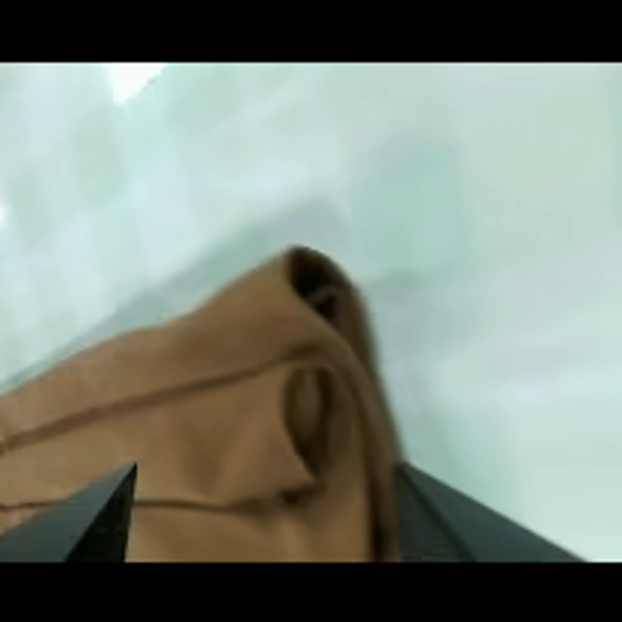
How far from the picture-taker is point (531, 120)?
0.574ft

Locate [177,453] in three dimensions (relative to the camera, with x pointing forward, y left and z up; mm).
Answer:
(281, 56, -60)

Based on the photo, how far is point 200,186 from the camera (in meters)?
0.262

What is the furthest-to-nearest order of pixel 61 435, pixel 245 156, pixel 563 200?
pixel 61 435, pixel 245 156, pixel 563 200

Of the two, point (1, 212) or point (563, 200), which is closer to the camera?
point (563, 200)

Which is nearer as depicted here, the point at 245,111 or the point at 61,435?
the point at 245,111

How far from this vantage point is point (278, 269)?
231mm

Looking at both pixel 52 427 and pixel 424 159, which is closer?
pixel 424 159

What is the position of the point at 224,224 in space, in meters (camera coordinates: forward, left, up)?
(0.258, 0.033, 0.033)

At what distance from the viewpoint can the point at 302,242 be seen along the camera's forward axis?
0.234 meters

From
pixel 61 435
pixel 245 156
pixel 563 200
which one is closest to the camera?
pixel 563 200

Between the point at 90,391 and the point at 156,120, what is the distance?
132 millimetres

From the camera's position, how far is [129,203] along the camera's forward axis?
296 millimetres

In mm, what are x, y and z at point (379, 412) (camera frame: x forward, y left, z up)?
(223, -22, -33)

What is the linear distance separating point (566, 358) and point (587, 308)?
0.048ft

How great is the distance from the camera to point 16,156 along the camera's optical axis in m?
0.354

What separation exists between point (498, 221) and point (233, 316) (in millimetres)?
102

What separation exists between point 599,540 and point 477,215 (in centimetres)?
9.3

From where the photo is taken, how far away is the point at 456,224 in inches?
7.64

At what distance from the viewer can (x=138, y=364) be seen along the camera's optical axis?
29.0 cm

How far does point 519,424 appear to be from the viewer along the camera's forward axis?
0.637 ft

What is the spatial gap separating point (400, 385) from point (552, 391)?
0.160ft

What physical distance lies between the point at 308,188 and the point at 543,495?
118 millimetres
